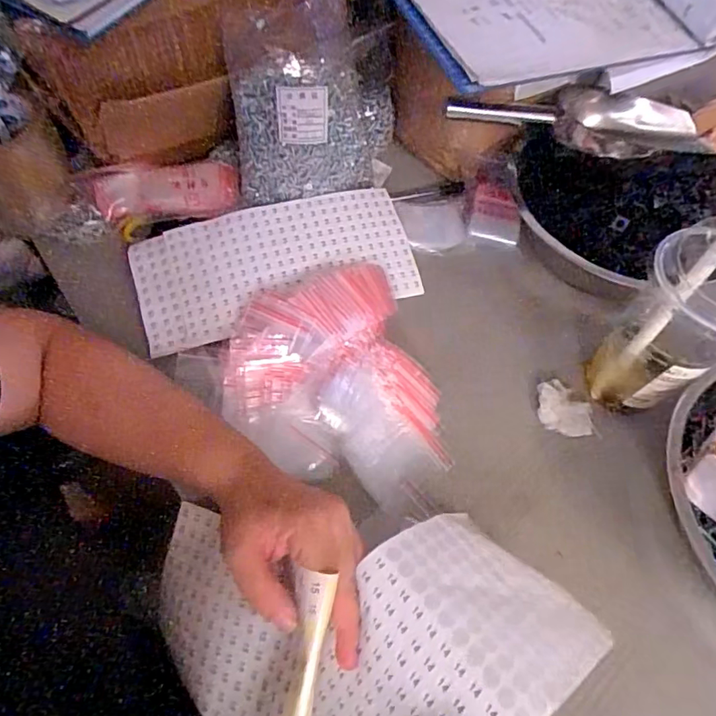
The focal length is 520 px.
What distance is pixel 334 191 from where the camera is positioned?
52.7 centimetres

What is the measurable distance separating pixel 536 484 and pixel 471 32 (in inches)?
15.61

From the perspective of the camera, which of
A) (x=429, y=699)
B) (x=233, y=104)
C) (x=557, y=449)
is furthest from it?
(x=233, y=104)

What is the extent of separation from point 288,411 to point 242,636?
165 mm

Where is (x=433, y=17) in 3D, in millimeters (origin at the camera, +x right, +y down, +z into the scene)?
(67, -301, 460)

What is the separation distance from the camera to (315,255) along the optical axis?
1.642 ft

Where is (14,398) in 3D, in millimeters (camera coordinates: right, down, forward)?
(-258, 30, 390)

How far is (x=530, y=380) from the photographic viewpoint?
47.7 cm

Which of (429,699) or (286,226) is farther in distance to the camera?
(286,226)

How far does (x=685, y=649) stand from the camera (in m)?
0.367

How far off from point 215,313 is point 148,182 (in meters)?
0.162

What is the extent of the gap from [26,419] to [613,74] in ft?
1.947

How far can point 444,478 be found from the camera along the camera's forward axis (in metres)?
0.429

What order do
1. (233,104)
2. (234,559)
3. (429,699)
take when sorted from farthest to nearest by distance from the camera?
(233,104) > (234,559) > (429,699)

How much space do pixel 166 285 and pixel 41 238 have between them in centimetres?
15.3

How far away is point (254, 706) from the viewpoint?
0.321 metres

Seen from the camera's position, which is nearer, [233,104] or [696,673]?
[696,673]

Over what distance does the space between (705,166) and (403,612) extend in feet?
1.557

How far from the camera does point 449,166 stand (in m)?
0.591

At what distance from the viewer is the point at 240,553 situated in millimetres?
317

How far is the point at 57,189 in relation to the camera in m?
0.504

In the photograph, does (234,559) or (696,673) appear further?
(696,673)

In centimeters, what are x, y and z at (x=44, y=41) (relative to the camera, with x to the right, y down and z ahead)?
(-23.6, -23.8, 39.1)
